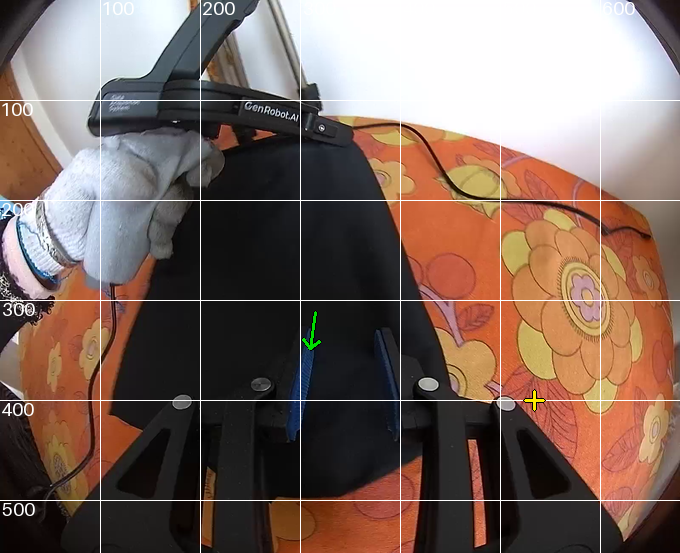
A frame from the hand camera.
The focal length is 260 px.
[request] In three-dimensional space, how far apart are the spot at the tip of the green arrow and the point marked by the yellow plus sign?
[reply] 15.2 centimetres
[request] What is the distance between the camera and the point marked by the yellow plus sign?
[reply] 12.3 centimetres
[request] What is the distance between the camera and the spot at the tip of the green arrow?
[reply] 11.1 centimetres
